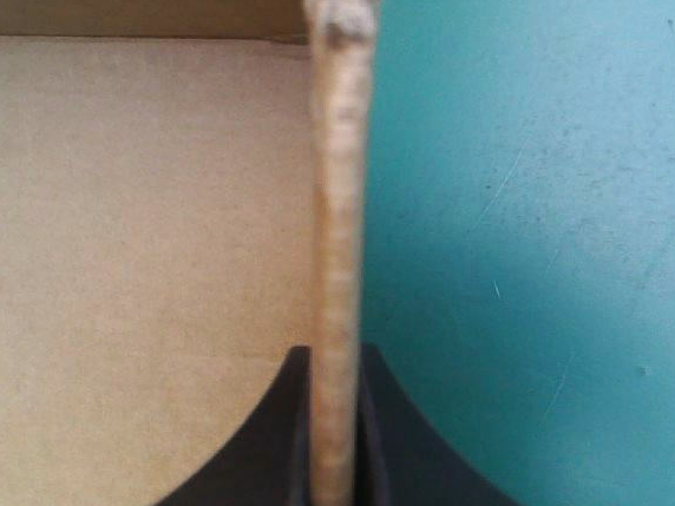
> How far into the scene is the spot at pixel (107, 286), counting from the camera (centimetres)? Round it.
16cm.
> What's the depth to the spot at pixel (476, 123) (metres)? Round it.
0.33m.
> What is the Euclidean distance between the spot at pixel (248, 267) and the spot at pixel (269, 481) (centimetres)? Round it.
9cm.
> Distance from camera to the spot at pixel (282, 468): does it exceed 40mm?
Yes.
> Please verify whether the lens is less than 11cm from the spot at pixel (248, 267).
No.
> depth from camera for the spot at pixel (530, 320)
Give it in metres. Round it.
0.30m.
